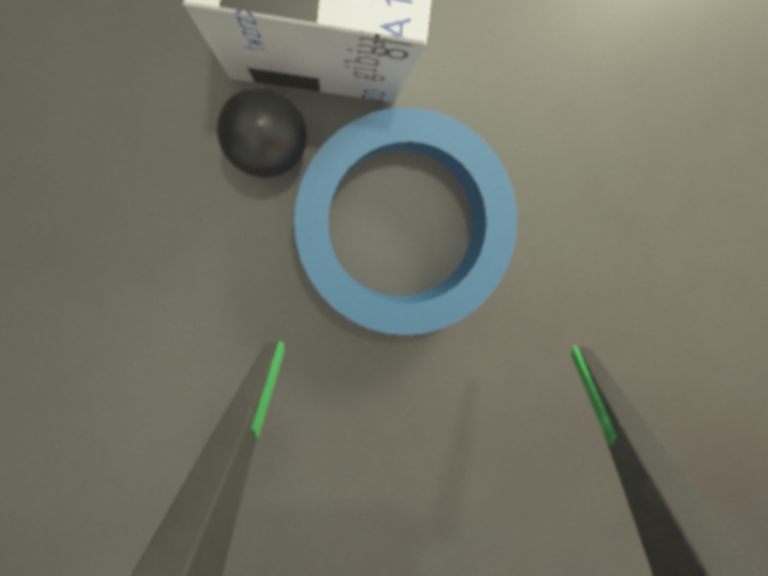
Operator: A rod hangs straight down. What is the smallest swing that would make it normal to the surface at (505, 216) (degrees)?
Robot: 0
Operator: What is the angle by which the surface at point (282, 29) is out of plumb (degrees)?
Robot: 1
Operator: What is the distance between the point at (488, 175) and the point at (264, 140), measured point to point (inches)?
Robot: 4.1
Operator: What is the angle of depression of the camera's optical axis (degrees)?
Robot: 80
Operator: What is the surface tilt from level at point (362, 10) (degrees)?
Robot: 0
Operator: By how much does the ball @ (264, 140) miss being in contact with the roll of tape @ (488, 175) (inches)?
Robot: 0.2
